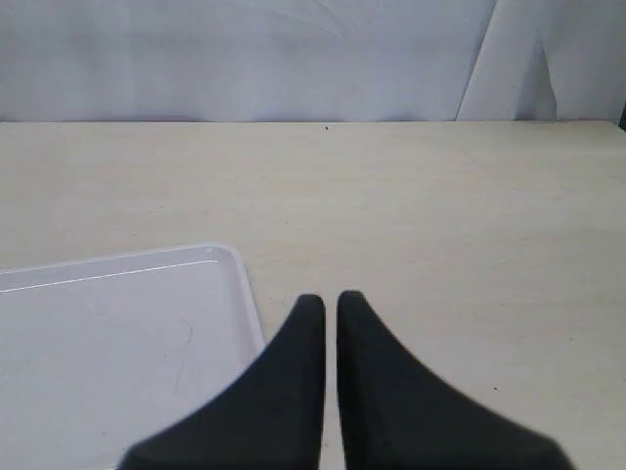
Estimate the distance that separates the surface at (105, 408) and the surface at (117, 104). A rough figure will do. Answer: 47 cm
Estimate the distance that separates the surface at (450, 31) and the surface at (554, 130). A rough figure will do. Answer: 23 cm
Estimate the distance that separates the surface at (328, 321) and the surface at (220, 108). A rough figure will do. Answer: 61 cm
